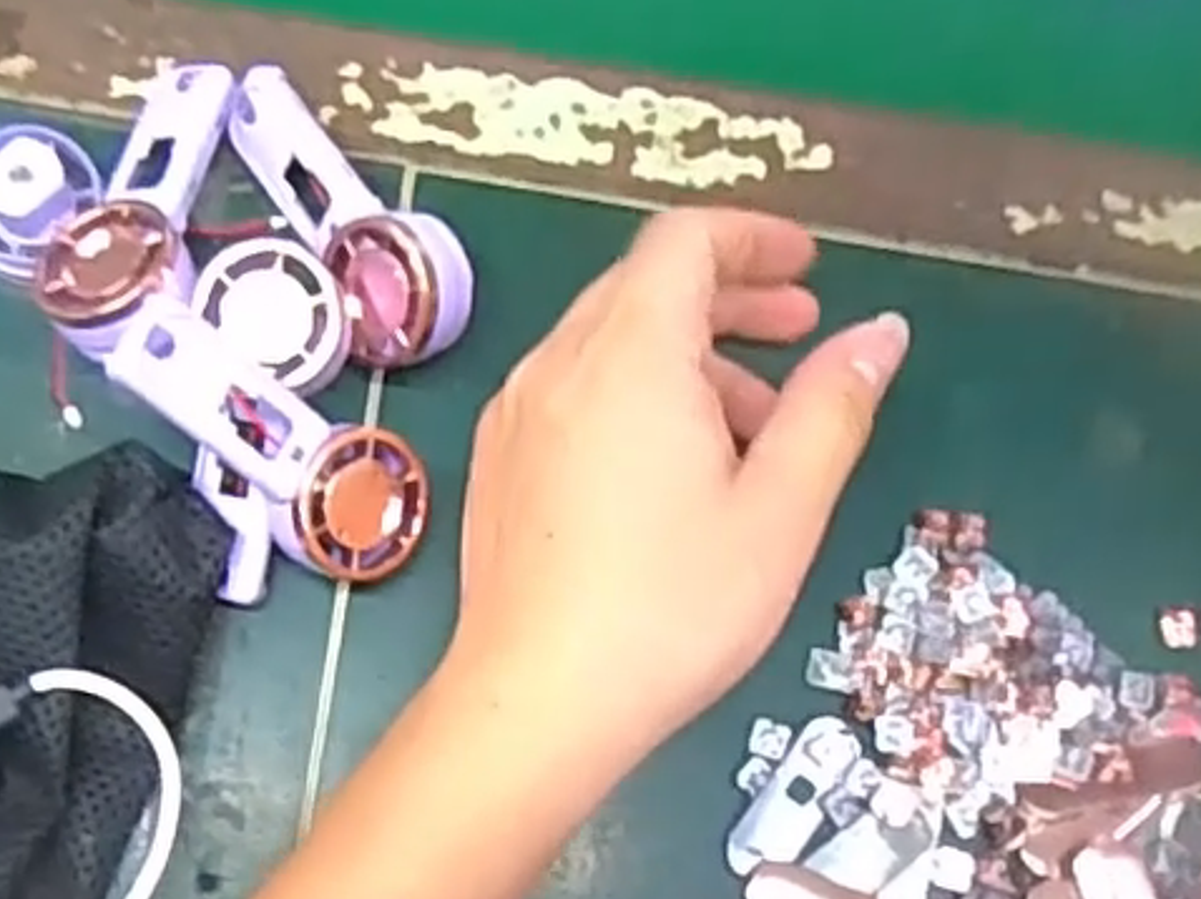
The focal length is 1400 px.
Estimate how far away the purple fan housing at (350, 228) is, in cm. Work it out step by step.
Edges: (270, 66), (436, 358)
Physical size ≈ 9.3 cm
Size in pixels = sqrt((436 - 270)^2 + (358 - 66)^2) = 336 px
Depth = focal length * physical size / size in pixels = 1400 * 9.3 / 336 = 38.8 cm
